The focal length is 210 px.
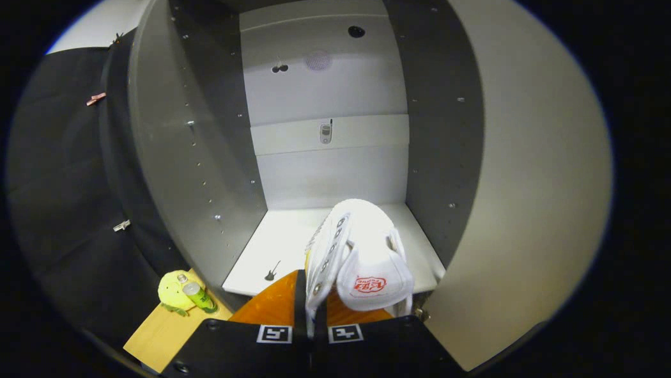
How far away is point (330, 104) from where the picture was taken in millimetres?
411

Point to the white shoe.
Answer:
(362, 256)

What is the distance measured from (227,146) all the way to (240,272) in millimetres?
256

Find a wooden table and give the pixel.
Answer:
(167,333)

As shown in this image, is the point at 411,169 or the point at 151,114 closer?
the point at 151,114

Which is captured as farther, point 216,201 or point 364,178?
point 364,178

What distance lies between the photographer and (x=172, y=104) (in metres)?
0.182

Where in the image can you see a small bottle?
(198, 295)

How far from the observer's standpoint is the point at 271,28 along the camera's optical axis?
323 millimetres

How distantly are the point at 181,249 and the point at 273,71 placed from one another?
1.402 feet

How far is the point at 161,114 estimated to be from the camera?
0.166m

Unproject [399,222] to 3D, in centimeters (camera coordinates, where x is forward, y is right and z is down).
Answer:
(44.2, 14.2, 8.4)

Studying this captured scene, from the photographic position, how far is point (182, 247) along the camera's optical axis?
0.201 meters

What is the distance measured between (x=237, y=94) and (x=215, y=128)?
0.424 feet

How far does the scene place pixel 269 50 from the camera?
0.352m

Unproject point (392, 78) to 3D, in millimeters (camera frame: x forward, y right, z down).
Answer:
(381, 131, -267)

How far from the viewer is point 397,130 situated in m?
0.430

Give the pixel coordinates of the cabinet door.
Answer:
(524, 167)

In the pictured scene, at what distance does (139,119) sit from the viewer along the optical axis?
0.131m

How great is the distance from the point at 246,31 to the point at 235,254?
566 millimetres

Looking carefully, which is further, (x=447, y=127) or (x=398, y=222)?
(x=398, y=222)
